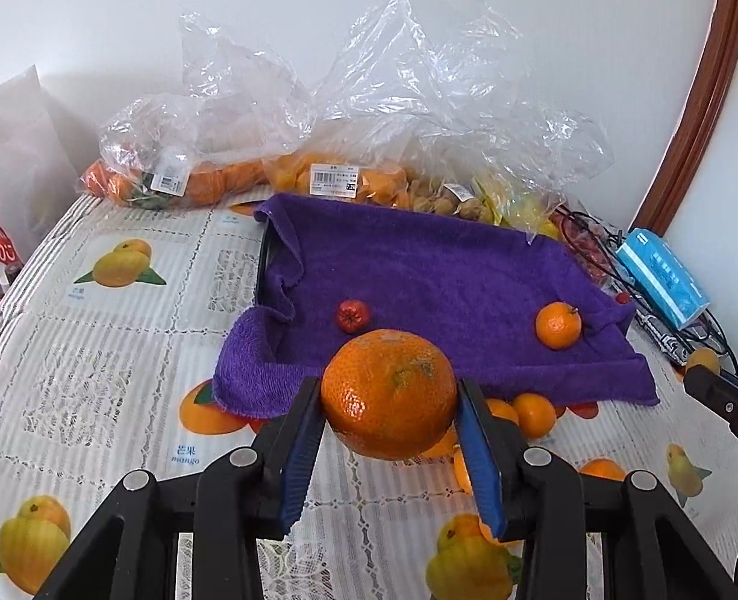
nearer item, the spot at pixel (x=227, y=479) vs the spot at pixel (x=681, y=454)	spot at pixel (x=227, y=479)
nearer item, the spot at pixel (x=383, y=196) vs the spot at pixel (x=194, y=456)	spot at pixel (x=194, y=456)
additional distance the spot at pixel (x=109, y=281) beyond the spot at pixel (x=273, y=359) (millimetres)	45
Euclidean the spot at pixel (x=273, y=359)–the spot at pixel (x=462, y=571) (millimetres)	165
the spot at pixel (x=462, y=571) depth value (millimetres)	159
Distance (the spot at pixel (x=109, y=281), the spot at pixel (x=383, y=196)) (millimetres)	303
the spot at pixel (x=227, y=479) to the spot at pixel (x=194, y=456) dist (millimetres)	144
